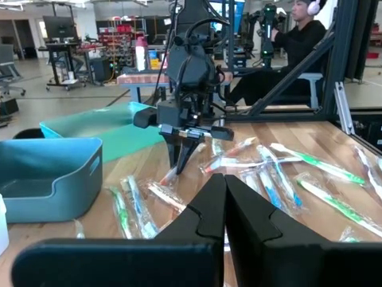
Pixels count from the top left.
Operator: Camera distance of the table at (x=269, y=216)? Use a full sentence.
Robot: The table at (x=269, y=216) lies at roughly 68 mm from the camera.
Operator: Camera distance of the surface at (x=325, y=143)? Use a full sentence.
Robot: The surface at (x=325, y=143) lies at roughly 592 mm from the camera.
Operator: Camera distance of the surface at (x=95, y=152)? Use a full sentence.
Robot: The surface at (x=95, y=152) lies at roughly 408 mm from the camera.
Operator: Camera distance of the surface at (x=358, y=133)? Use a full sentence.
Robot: The surface at (x=358, y=133) lies at roughly 736 mm from the camera.
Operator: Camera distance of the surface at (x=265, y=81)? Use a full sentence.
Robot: The surface at (x=265, y=81) lies at roughly 1733 mm from the camera.
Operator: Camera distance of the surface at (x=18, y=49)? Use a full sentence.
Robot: The surface at (x=18, y=49) lies at roughly 4859 mm from the camera.
